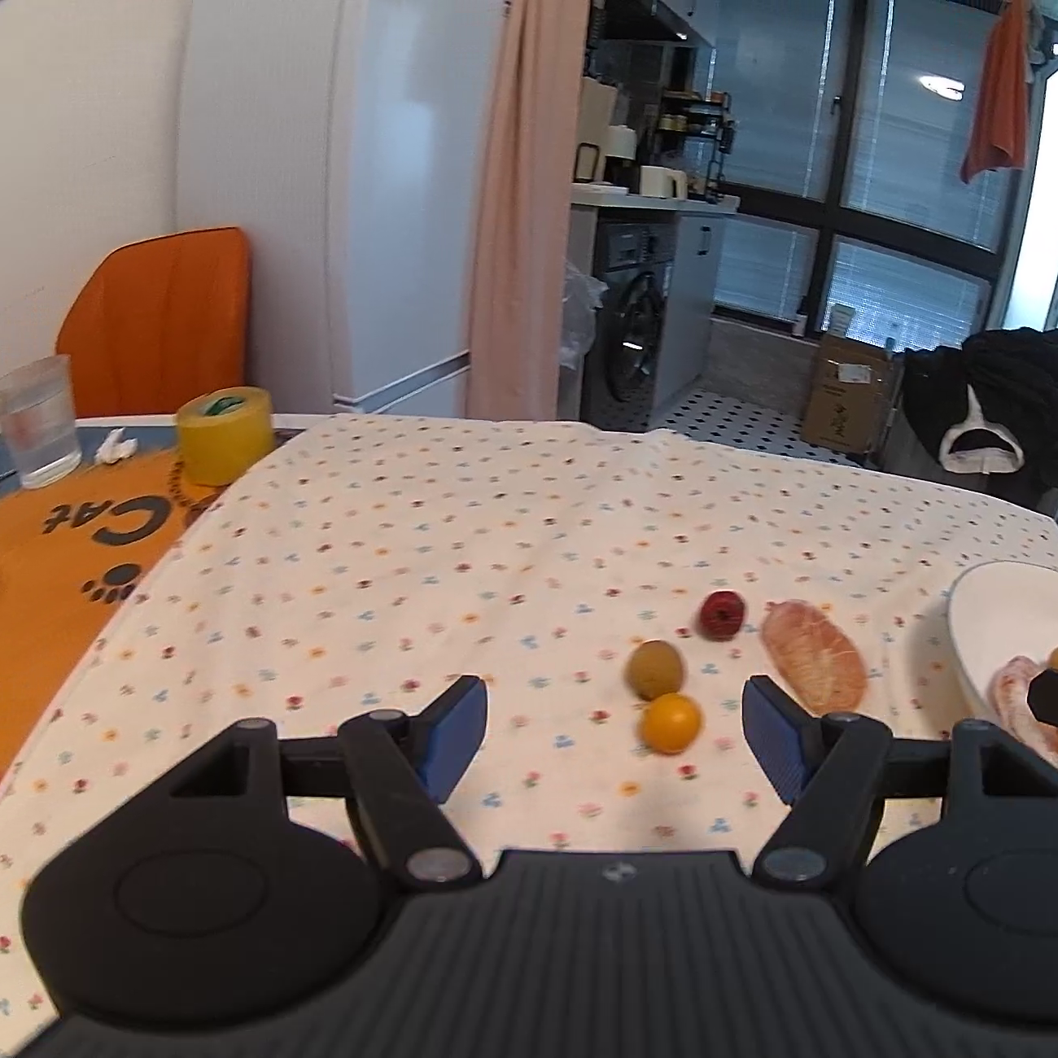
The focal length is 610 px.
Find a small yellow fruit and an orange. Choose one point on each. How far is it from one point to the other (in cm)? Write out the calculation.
Small yellow fruit: at (653, 674), depth ≈ 26.0 cm
Orange: at (671, 725), depth ≈ 23.6 cm
Offset across the image ≈ 1.7 cm
Depth offset = 26.0 − 23.6 = 2.4 cm
Total distance = √(offset across the image² + depth offset²) = √(1.7² + 2.4²) = 2.9 cm
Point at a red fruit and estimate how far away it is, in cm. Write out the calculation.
Pixel: (720, 615)
Edges: (713, 639), (729, 591)
Span in pixels = √((729 − 713)² + (639 − 591)²) = 51 px
Real span ≈ 2.5 cm
Depth = focal length × real span / span in pixels = 610 × 2.5 / 51 = 29.9 cm
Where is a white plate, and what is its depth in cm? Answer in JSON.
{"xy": [1005, 608], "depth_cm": 31.8}
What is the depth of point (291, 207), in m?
0.733
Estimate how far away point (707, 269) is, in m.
2.350
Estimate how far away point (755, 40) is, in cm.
202.1
